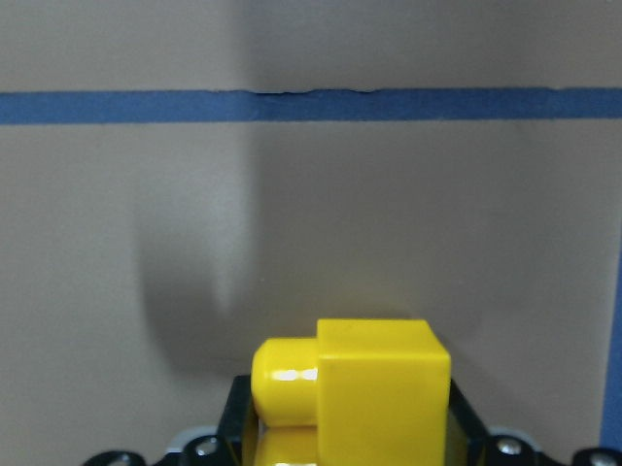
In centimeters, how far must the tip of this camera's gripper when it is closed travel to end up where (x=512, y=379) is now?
6.2

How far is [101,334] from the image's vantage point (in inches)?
6.13

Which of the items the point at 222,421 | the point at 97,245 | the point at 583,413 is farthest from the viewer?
the point at 583,413

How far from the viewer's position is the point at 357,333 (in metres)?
0.14

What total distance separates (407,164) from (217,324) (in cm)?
8.6

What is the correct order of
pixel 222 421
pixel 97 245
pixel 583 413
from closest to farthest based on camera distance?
pixel 222 421
pixel 97 245
pixel 583 413

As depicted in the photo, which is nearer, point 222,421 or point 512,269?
point 222,421

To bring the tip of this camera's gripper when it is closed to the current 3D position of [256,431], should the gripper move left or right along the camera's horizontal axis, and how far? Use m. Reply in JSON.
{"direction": "left", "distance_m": 0.031}

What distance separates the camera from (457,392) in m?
0.14

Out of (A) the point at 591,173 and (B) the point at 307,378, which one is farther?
(A) the point at 591,173

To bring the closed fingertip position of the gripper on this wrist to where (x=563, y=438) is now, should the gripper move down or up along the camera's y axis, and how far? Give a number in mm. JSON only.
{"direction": "down", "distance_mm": 21}

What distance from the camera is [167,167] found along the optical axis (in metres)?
0.15

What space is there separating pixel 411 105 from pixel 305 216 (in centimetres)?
5.1

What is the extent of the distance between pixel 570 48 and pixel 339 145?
8.3 cm

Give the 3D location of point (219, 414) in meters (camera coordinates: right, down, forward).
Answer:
(-0.034, 0.065, 0.163)

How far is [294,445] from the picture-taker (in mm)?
138

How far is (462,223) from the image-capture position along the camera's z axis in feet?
0.51

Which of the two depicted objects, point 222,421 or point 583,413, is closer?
point 222,421

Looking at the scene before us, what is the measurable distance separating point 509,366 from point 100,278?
0.15 m

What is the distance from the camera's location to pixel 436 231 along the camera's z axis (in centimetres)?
15.6

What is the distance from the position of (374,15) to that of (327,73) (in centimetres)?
2.4

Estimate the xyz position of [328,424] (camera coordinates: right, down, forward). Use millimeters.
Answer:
(4, 54, 128)

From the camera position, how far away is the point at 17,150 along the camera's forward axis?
14.5 cm

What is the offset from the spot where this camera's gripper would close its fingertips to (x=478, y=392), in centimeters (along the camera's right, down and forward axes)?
(4.9, 0.1, 0.7)

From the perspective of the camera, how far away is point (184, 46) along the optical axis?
0.466ft

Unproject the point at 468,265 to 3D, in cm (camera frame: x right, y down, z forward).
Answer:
(5.5, 1.1, 15.9)
